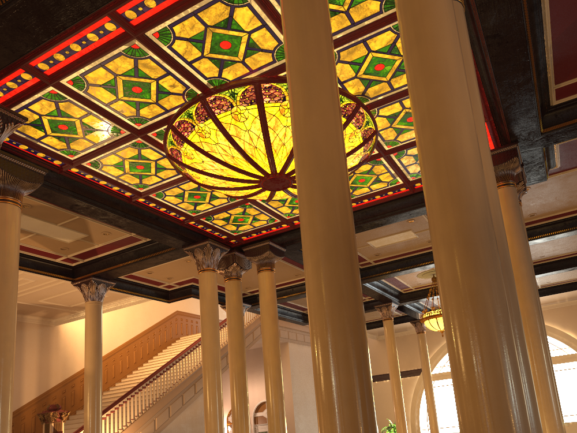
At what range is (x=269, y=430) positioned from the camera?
896cm

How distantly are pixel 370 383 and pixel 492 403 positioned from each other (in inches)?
29.0

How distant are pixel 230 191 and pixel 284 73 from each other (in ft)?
7.19

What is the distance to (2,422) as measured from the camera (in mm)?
5631

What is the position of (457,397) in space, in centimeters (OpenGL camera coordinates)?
(89, -93, -243)

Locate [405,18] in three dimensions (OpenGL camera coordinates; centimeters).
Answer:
(71, 119, -330)

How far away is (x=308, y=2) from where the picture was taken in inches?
148

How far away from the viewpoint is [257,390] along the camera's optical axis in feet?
67.9

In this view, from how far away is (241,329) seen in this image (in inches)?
398

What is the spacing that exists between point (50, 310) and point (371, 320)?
38.8 feet

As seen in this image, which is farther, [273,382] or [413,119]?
[273,382]

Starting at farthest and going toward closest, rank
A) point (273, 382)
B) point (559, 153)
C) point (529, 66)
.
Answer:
point (273, 382), point (559, 153), point (529, 66)

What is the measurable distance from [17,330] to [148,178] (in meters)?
9.72

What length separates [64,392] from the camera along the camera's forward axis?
50.8ft

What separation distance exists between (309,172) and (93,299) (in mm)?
9357

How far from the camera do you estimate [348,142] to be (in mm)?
6969

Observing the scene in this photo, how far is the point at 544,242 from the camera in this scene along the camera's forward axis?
1279 centimetres

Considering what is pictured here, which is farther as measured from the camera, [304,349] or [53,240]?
[304,349]

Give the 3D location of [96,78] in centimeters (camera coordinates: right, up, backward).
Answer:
(-211, 146, -605)

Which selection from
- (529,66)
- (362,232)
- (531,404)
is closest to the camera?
(531,404)

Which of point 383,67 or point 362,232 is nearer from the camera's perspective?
point 383,67

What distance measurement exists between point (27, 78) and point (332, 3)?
3343 mm

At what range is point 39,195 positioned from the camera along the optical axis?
776cm
